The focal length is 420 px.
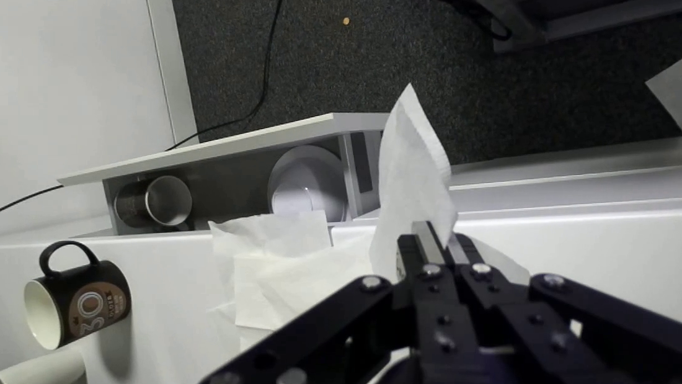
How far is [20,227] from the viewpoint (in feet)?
3.967

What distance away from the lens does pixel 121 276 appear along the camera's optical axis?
56.9 centimetres

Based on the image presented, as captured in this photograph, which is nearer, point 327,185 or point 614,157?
point 327,185

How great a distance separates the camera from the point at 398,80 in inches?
50.33

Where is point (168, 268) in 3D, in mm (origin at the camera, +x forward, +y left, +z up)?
(517, 208, -93)

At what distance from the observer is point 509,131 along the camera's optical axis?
1.130 meters

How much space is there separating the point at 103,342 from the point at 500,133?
101.2 centimetres

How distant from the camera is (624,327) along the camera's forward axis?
0.096 meters

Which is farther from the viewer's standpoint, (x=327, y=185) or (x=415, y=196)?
(x=327, y=185)

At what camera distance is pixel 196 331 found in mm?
506

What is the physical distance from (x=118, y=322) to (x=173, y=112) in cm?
128.2

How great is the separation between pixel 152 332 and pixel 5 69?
108.8 centimetres

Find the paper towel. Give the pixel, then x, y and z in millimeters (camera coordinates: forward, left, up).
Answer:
(411, 175), at (180, -30, 7)

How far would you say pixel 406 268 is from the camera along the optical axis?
13.8 cm

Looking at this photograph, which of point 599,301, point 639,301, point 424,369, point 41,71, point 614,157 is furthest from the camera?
point 41,71

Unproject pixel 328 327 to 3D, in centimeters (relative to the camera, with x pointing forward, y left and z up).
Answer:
(10.1, 0.3, -3.2)

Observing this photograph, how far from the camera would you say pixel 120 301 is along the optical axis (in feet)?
1.835

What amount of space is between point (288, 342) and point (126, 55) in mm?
1726
